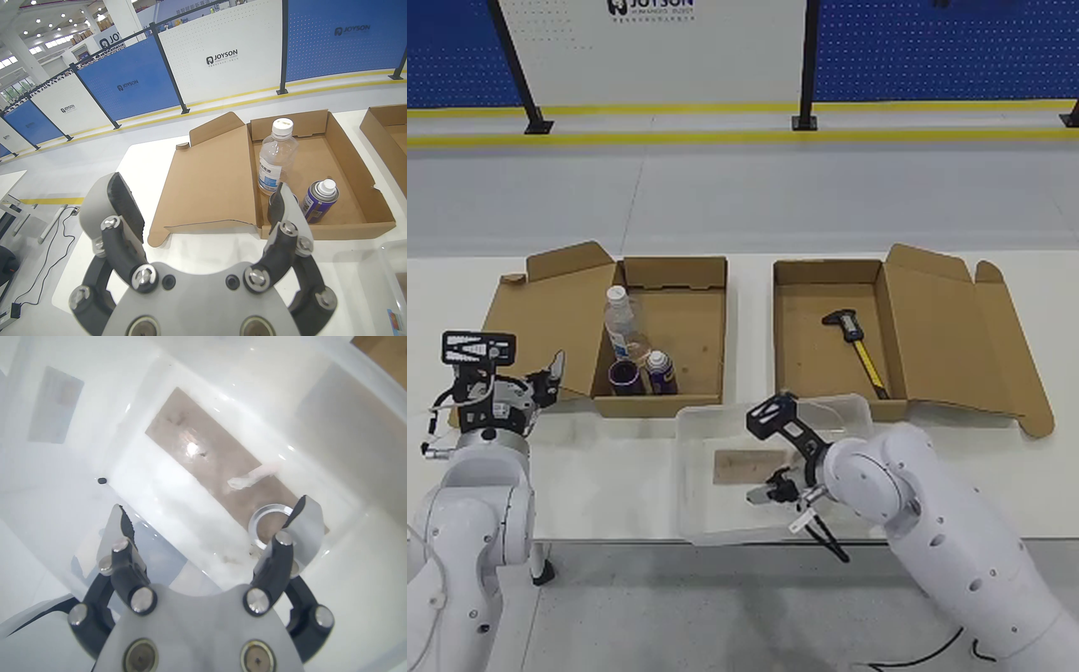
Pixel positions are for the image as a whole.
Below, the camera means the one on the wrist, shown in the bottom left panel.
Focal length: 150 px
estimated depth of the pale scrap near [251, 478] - 155 mm
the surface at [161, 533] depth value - 187 mm
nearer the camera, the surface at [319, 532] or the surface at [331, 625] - the surface at [331, 625]
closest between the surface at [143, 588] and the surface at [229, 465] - the surface at [143, 588]
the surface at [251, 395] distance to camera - 140 mm
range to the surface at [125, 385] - 161 mm
